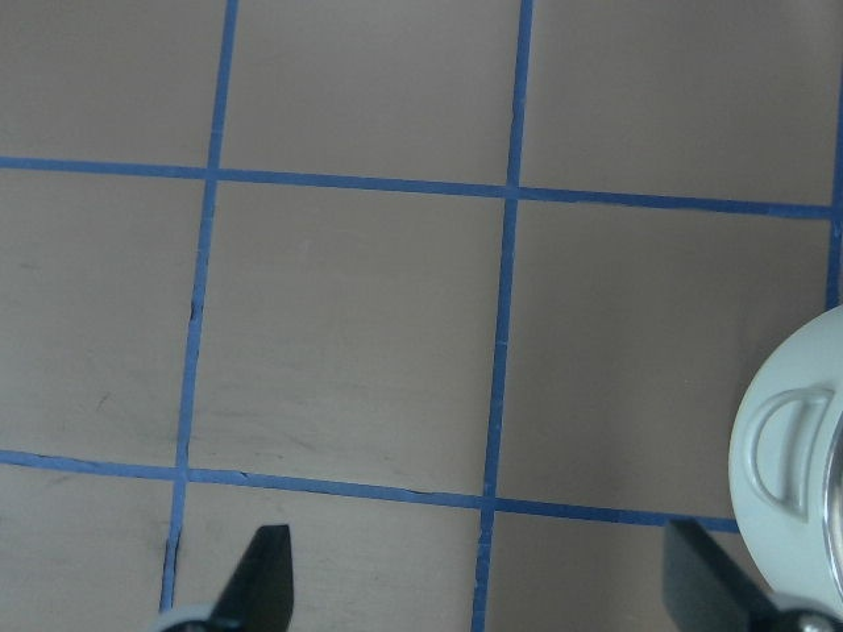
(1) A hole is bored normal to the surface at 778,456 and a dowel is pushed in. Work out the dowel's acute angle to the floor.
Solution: 37°
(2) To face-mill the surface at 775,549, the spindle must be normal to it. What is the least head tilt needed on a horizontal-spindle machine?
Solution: 5°
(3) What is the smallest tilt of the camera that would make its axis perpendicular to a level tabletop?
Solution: 6°
